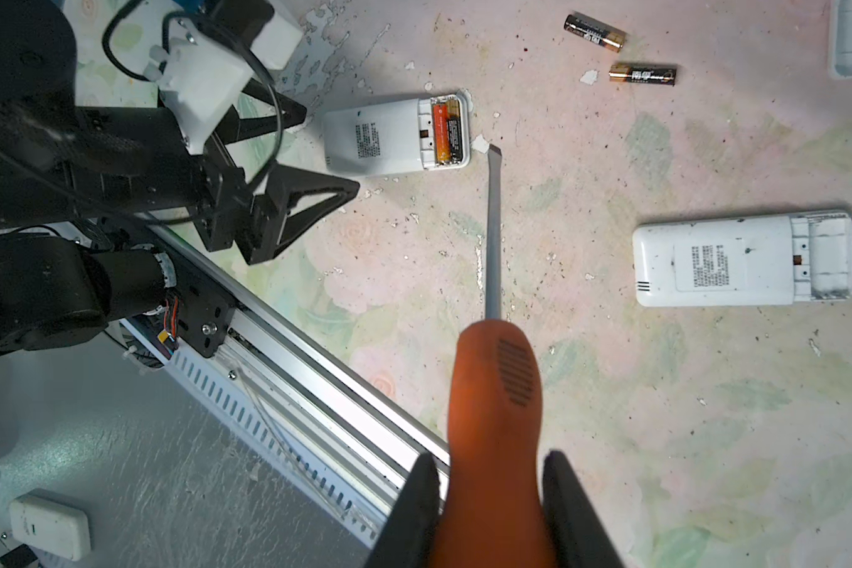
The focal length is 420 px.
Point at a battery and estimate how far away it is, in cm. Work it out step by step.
Position in the image: (602, 34)
Endpoints: (566, 20), (623, 43)
Span in the image = sqrt((623 - 566)^2 + (43 - 20)^2) = 61 px
Real span ≈ 4.4 cm
Depth = focal length * real span / span in the image = 420 * 4.4 / 61 = 30.3 cm
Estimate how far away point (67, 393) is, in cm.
52.8
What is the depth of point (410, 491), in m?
0.081
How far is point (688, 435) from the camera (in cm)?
31.1
